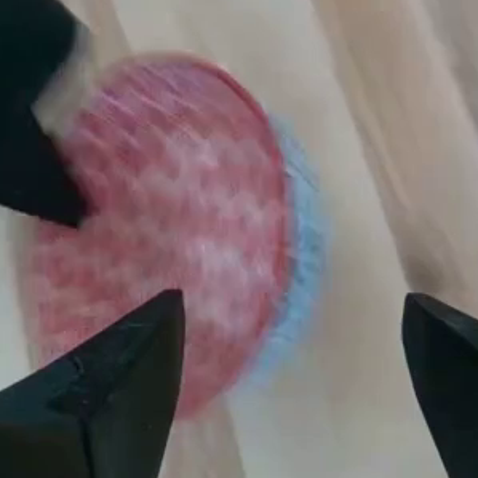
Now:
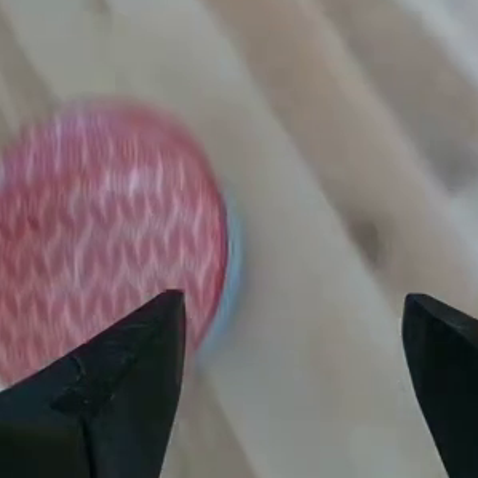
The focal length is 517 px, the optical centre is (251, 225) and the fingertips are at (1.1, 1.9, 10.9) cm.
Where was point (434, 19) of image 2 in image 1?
out of view
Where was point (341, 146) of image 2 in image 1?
[417, 168]
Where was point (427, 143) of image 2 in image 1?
out of view
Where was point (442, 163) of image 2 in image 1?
out of view
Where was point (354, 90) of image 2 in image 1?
[448, 112]
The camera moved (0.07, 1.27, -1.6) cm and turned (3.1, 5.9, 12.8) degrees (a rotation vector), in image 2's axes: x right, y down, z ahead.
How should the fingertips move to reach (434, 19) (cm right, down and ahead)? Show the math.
Match in image 1: out of view, so can't triangulate
Depth: about 22.6 cm
Right of the camera = (x - centre x) * depth / focal length = (434 - 251) * 22.6 / 517 = 8.0 cm
Down from the camera = (y - centre y) * depth / focal length = (19 - 225) * 22.6 / 517 = -9.0 cm
From the fingertips = (right, down, depth) - fingertips = (8.0, -9.0, 22.6) - (1.1, 1.9, 10.9) = (6.9, -10.9, 11.7) cm
Between the fingers? no
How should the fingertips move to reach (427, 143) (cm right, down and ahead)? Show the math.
Match in image 1: out of view, so can't triangulate
Depth: about 22.0 cm
Right of the camera = (x - centre x) * depth / focal length = (427 - 251) * 22.0 / 517 = 7.5 cm
Down from the camera = (y - centre y) * depth / focal length = (143 - 225) * 22.0 / 517 = -3.5 cm
From the fingertips = (right, down, depth) - fingertips = (7.5, -3.5, 22.0) - (1.1, 1.9, 10.9) = (6.4, -5.4, 11.1) cm
Between the fingers? no
